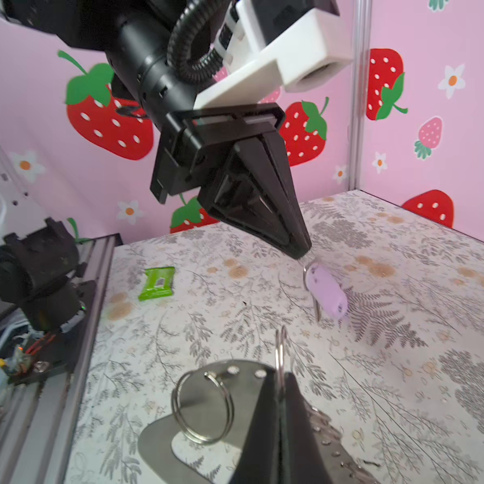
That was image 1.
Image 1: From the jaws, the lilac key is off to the right as seen in the photo.
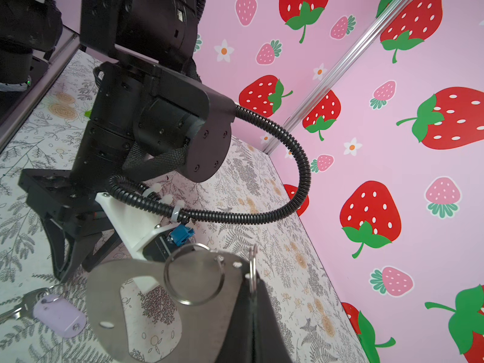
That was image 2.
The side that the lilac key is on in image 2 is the left.
